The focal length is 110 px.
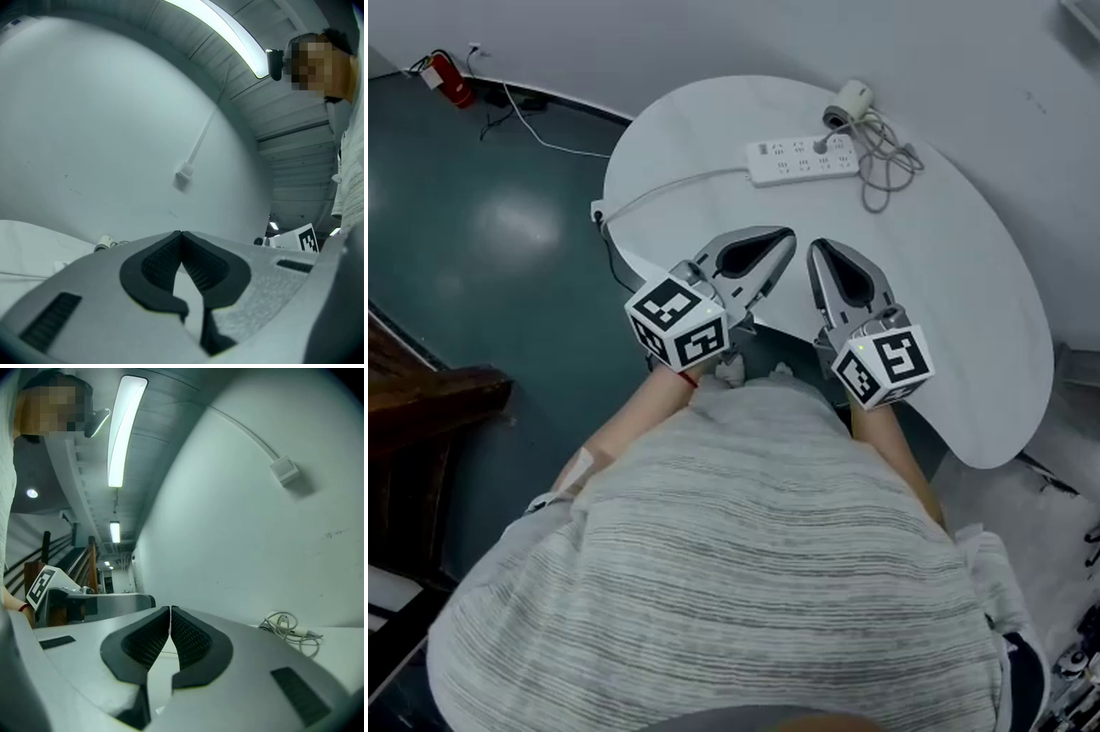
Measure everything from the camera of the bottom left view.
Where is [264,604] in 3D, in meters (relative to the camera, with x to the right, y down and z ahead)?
(0.381, 0.242, 0.393)

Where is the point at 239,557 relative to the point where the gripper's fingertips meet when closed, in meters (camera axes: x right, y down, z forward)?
(0.307, -0.018, 0.407)

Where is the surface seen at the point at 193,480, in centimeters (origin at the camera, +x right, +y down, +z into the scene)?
(9.3, -53.4, 74.4)

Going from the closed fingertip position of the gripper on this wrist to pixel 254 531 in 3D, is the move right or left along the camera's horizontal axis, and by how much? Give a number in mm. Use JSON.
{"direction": "right", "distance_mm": 344}

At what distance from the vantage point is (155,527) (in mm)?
1494

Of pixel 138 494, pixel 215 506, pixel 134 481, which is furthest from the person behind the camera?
pixel 138 494

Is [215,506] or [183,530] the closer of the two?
[215,506]

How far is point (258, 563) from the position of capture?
0.43 metres

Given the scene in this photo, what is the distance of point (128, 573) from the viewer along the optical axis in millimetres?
3628

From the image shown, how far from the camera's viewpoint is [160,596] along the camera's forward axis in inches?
59.89

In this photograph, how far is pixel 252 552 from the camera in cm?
45.0

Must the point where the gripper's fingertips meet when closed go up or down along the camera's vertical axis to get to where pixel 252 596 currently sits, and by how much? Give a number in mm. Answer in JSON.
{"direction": "down", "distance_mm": 163}

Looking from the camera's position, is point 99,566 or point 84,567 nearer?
point 84,567

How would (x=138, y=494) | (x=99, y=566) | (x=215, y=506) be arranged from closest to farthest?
(x=215, y=506) < (x=138, y=494) < (x=99, y=566)

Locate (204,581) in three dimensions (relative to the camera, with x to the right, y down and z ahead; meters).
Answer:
(0.159, 0.217, 0.732)

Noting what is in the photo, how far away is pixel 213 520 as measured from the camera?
632 millimetres

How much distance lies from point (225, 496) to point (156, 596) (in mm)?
1676

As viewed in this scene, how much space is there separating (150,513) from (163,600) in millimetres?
1353

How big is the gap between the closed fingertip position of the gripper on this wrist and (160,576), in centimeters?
138.1

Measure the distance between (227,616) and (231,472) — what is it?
0.82m

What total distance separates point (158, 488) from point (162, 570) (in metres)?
1.10

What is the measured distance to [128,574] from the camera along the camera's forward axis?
365.3 cm

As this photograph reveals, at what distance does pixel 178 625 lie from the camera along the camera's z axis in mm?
90

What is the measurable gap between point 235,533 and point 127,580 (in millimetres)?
4138

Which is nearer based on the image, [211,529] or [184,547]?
[211,529]

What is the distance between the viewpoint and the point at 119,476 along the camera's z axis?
0.96 meters

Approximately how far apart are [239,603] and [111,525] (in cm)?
234.2
